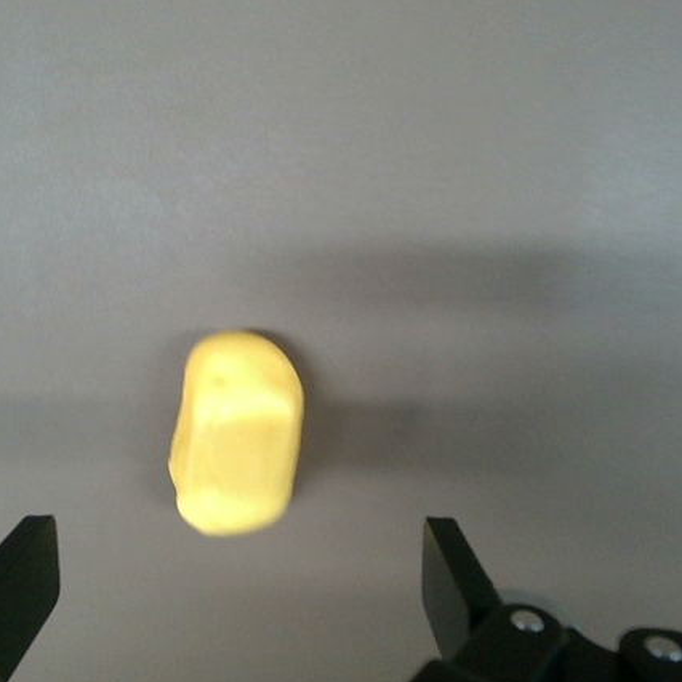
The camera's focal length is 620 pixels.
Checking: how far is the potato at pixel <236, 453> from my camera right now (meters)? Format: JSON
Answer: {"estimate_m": 0.258}
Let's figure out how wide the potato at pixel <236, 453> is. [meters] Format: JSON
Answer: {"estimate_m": 0.054}
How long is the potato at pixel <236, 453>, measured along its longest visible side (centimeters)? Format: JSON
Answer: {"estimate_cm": 8.8}
